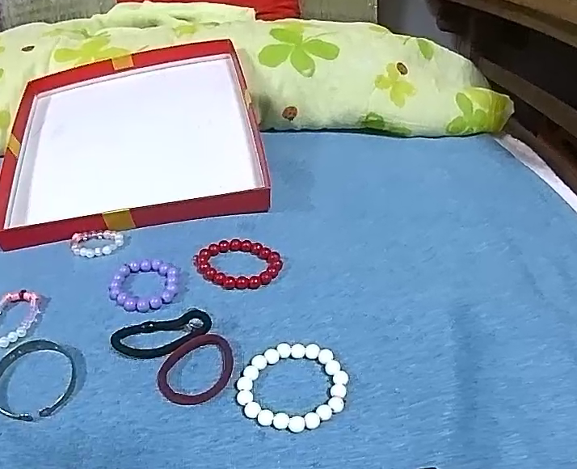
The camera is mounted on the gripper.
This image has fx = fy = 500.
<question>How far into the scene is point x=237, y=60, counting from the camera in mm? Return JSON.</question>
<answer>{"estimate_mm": 566}</answer>
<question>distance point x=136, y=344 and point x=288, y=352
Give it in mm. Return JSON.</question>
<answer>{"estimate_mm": 104}</answer>
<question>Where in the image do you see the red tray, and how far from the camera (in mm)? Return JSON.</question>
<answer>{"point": [133, 221], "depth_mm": 435}</answer>
